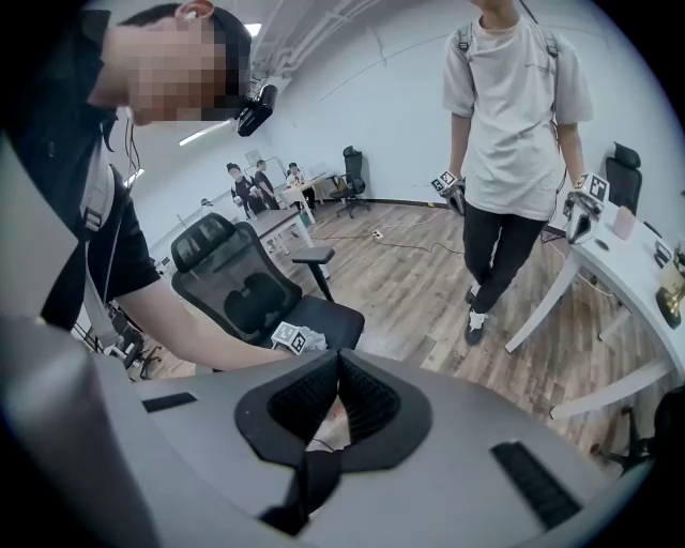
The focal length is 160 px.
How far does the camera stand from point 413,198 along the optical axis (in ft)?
7.327

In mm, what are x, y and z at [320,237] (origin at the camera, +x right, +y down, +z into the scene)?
(-367, -504, 2497)

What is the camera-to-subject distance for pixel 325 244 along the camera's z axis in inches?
88.94

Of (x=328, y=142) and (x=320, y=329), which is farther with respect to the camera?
(x=328, y=142)

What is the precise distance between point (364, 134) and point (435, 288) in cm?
239.9

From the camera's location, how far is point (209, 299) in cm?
66.3

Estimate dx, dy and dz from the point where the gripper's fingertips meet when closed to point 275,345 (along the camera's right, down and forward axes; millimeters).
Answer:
(-209, 188, 357)

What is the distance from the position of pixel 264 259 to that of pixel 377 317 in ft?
2.826

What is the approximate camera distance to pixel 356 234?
2166mm

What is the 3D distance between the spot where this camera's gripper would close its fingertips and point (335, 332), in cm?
60.0

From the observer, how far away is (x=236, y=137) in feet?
9.966

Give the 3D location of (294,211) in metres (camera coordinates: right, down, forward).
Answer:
(-0.404, -0.476, 1.263)

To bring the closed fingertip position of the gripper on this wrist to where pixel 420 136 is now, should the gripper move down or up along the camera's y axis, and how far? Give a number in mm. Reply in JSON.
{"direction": "up", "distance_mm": 1688}

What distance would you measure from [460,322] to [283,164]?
5.373 meters

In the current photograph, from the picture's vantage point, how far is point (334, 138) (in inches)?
95.46

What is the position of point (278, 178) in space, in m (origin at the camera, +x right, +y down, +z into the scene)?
(-1.855, -2.593, 4.085)

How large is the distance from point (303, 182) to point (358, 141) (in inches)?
52.29

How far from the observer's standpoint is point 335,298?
145.3cm

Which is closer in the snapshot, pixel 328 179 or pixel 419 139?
pixel 419 139

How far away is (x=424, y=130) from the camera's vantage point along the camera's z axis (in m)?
1.461

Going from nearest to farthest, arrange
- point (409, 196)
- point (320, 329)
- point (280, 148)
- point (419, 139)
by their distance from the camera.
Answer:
1. point (320, 329)
2. point (419, 139)
3. point (409, 196)
4. point (280, 148)

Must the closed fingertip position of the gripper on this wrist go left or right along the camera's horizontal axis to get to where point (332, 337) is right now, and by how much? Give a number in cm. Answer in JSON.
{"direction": "left", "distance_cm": 4.2}

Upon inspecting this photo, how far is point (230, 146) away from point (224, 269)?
4563 mm

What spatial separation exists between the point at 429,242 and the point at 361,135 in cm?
195.8

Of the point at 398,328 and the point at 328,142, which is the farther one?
the point at 328,142

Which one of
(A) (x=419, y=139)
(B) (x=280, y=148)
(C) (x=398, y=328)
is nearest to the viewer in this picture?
(C) (x=398, y=328)

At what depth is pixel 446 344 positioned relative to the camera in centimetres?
84.3
